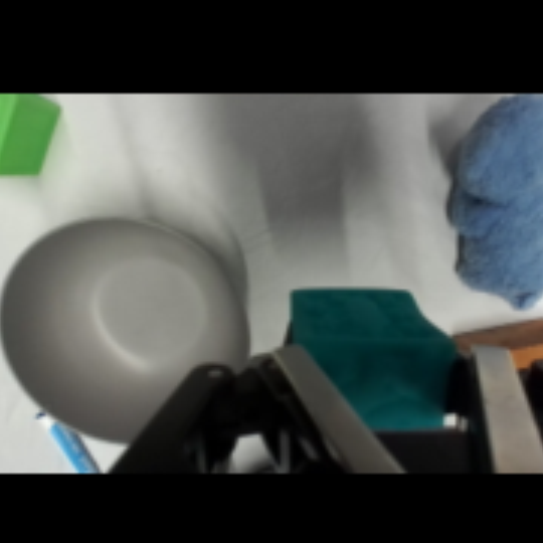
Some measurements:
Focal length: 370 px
Tell me which of the bowl at (122, 324) and the green cube at (1, 134) is more distant from the lens. Answer in a sentence. Answer: Given the bowl at (122, 324) and the green cube at (1, 134), the farther one from the lens is the bowl.
how far the bowl at (122, 324) from the green cube at (1, 134)
Answer in a sentence. Answer: The straight-line distance between the bowl at (122, 324) and the green cube at (1, 134) is 157 mm.
how much behind pixel (291, 375) is pixel (291, 273)
Answer in a sentence. Answer: How much farther pixel (291, 273) is than pixel (291, 375) from the camera: 209 mm.
Estimate how far pixel (137, 345) lies from pixel (333, 239) in the physical scene. Answer in a sentence. Answer: A string stretched from pixel (333, 239) to pixel (137, 345) would measure 191 mm.
